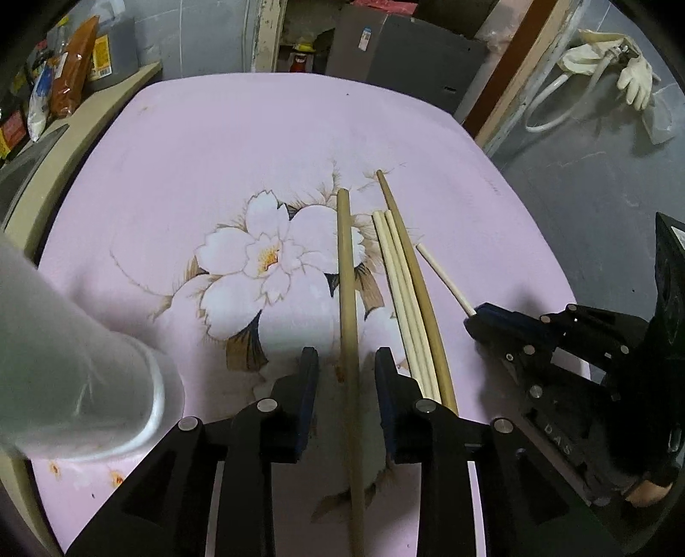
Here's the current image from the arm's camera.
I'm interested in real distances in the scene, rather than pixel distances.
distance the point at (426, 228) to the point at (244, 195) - 12.9 centimeters
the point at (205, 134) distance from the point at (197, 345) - 18.0 centimeters
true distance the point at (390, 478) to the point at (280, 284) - 11.7 centimeters
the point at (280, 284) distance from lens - 13.7 centimeters
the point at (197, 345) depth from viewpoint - 11.5 centimeters
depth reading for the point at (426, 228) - 18.2 centimeters
